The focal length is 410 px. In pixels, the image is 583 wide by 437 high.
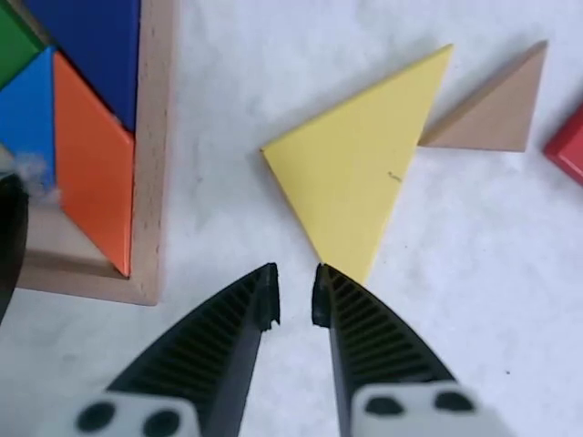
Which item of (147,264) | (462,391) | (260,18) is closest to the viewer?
(462,391)

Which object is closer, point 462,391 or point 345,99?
point 462,391

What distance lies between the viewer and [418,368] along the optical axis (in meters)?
0.085

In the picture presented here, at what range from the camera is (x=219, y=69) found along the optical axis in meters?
0.133

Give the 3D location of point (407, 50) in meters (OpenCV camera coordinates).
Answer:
(0.038, -0.051, 0.130)

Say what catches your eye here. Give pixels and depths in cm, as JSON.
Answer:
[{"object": "yellow triangle", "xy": [364, 174], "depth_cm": 13.5}, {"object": "small tan triangle", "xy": [496, 113], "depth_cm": 12.8}]

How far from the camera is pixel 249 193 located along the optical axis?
0.473ft

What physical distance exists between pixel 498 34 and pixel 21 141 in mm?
157

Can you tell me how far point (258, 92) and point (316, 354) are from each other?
3.95 inches

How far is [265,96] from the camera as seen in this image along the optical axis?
0.135 metres

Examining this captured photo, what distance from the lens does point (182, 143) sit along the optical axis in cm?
14.0

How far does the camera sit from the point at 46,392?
0.169 meters

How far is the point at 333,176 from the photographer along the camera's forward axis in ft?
0.446

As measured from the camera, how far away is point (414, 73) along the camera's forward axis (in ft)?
0.418

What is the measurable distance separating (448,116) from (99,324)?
147mm

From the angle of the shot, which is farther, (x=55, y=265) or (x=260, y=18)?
(x=55, y=265)

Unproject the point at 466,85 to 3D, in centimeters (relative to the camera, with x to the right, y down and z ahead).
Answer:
(5.8, -4.1, 13.3)

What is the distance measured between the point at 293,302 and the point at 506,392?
0.301 ft
